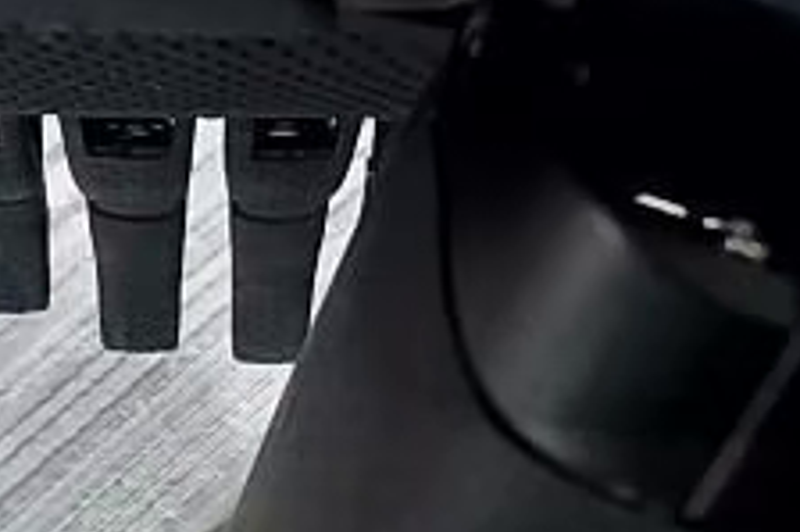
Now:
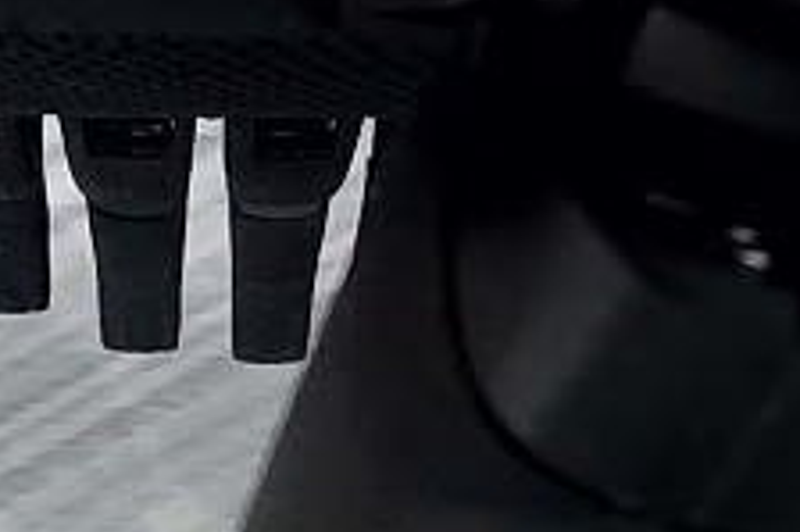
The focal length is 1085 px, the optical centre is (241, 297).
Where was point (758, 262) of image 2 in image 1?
on the gripper
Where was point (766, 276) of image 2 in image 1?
on the gripper
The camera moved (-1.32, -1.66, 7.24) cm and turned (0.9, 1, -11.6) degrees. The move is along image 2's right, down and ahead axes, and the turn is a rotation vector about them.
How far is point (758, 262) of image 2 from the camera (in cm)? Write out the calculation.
In image 1: it moves with the camera, so can't triangulate
Depth by eye ≈ 5.5 cm
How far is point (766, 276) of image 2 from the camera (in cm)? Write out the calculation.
In image 1: it moves with the camera, so can't triangulate
Depth by eye ≈ 5.5 cm
